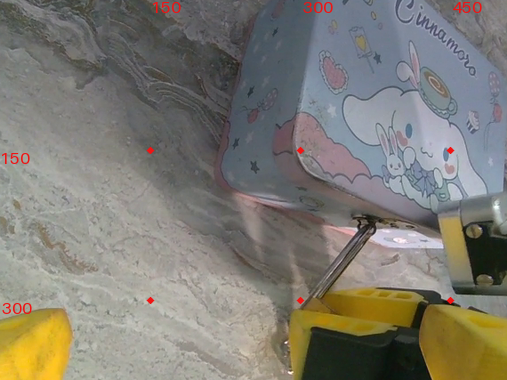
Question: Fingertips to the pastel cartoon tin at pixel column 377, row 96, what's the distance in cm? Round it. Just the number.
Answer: 13

